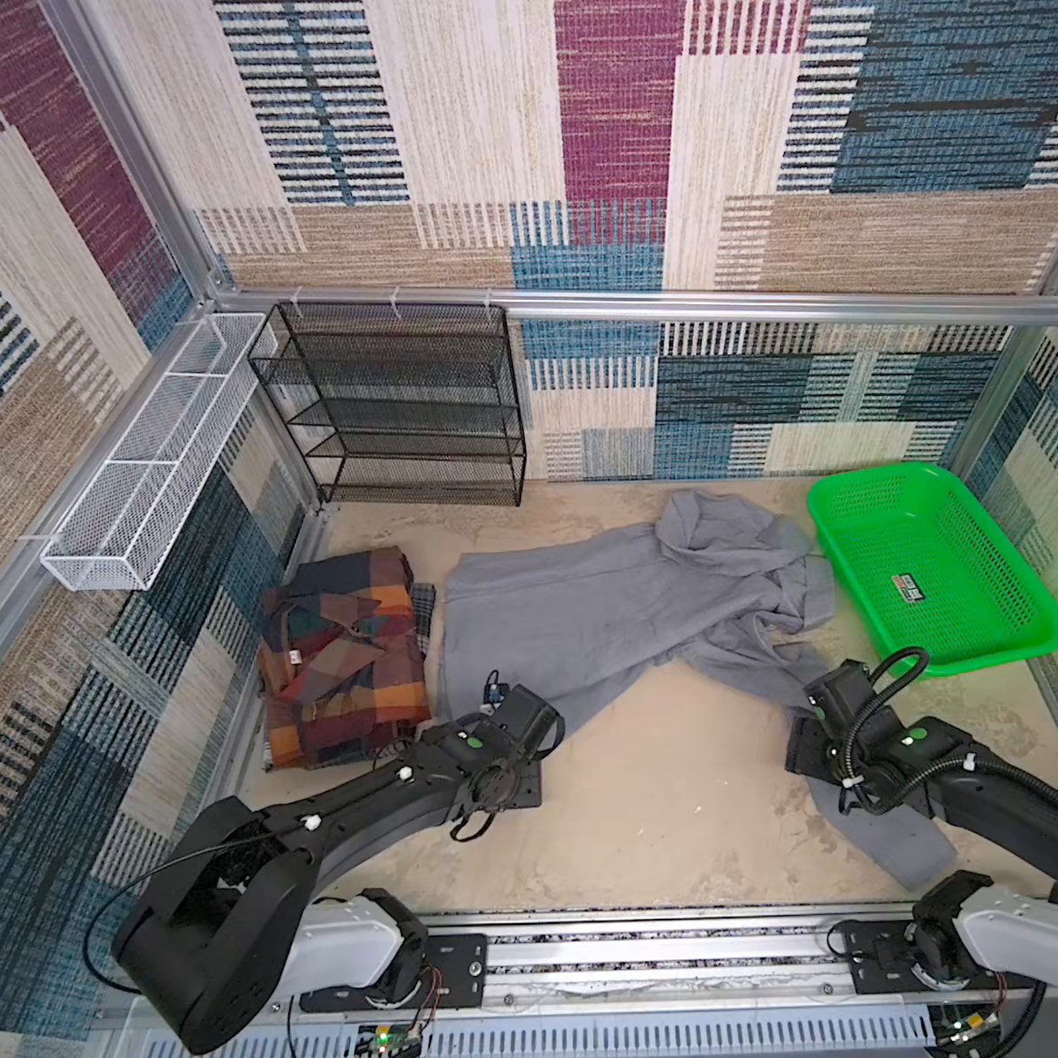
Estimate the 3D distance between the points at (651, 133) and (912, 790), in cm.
78.1
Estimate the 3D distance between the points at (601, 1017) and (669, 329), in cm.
91.2
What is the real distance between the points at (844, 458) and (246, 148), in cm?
103.2
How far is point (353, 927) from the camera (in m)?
0.581
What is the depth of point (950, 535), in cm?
110.4
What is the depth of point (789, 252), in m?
0.942
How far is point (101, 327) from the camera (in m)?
0.759
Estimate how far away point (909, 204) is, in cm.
89.0
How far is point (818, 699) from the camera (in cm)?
70.5
